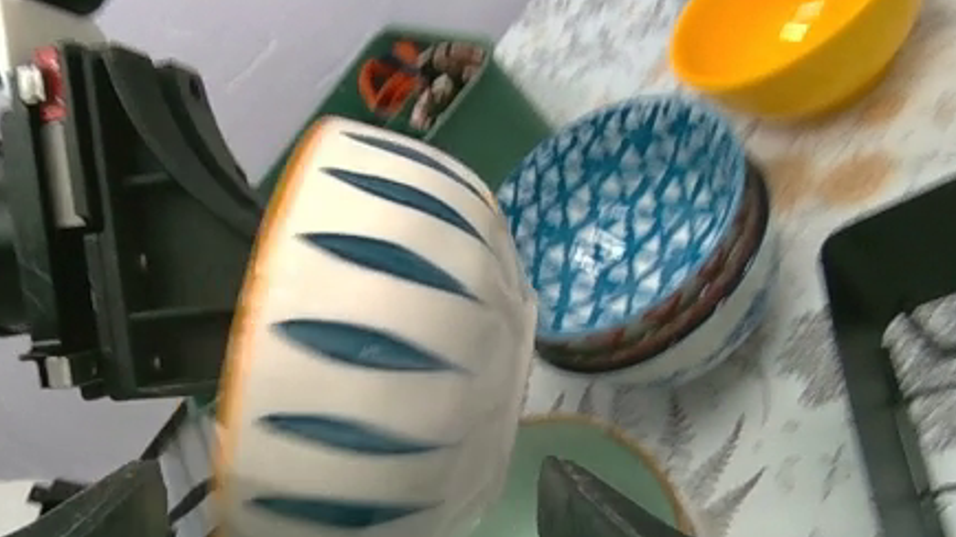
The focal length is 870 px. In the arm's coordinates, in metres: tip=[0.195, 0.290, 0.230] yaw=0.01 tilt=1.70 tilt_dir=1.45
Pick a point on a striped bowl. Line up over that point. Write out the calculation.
Striped bowl: at (379, 357)
Spot straight below the gripper: (349, 479)
Gap right in the picture ≈ 0.017 m
Gap up in the picture ≈ 0.011 m
Picture right, in the arm's axes = (cos(yaw), sin(yaw)) = (cos(0.01), sin(0.01)) = (1.000, 0.010)
Picture up, in the arm's axes = (-sin(yaw), cos(yaw)) = (-0.010, 1.000)
Move = gap right × picture right + gap up × picture up = 0.017 × (1.000, 0.010) + 0.011 × (-0.010, 1.000) = (0.017, 0.011) m
Target = tip + move = (0.195, 0.290) + (0.017, 0.011) = (0.212, 0.301) m
Distance to move = √(0.017² + 0.011²) = 0.02025 m
Lined up before the move (within 0.02 m)? 0.02025 ≥ 0.02, so no
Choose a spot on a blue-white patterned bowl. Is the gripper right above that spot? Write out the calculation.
Blue-white patterned bowl: at (624, 203)
Spot straight below the gripper: (349, 479)
Gap right in the picture ≈ 0.027 m
Gap up in the picture ≈ 0.251 m
Picture right, in the arm's axes = (cos(yaw), sin(yaw)) = (cos(0.01), sin(0.01)) = (1.000, 0.010)
Picture up, in the arm's axes = (-sin(yaw), cos(yaw)) = (-0.010, 1.000)
Move = gap right × picture right + gap up × picture up = 0.027 × (1.000, 0.010) + 0.251 × (-0.010, 1.000) = (0.024, 0.251) m
Target = tip + move = (0.195, 0.290) + (0.024, 0.251) = (0.219, 0.541) m
Distance to move = √(0.024² + 0.251²) = 0.252 m
Lined up (within 0.02 m)? 0.252 ≥ 0.02, so no
